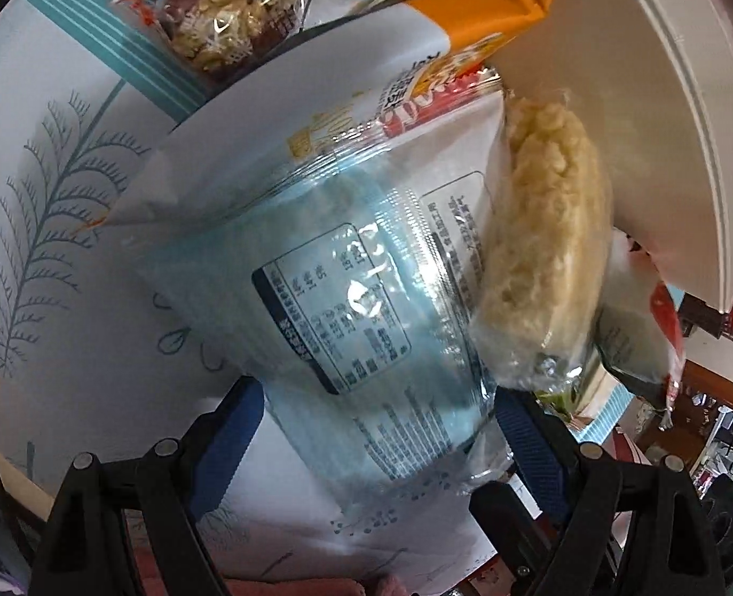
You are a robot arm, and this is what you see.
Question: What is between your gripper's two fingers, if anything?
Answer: A pale blue plastic packet

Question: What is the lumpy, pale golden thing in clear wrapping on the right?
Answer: A wrapped puffed snack bar

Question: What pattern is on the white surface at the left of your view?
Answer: It has a drawing of a feathery, fern-like plant stem with fine leaves.

Question: Camera distance of the pale blue packet located at [335, 305]?
Answer: The depth is 9.7 cm.

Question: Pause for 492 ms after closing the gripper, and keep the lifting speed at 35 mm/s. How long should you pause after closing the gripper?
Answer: You should pause for 492 ms.

Question: What's the z-distance of the spot at [477, 84] from the camera?
Answer: Roughly 8.8 cm.

Question: What's the depth of the spot at [223, 314] in this frame?
Answer: 9.6 cm.

